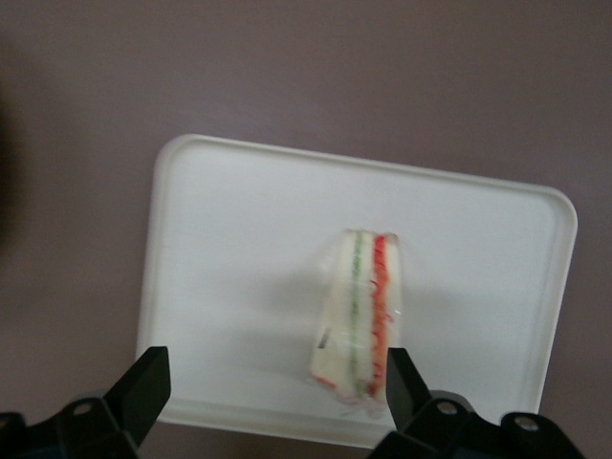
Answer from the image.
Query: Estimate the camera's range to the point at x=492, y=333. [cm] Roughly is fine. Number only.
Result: 35
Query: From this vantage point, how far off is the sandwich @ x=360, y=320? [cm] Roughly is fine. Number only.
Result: 35
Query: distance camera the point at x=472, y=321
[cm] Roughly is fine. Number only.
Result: 35
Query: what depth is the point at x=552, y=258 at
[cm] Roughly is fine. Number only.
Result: 34
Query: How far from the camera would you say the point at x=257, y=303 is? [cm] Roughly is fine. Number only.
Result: 34
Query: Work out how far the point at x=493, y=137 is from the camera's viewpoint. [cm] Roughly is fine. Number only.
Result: 33
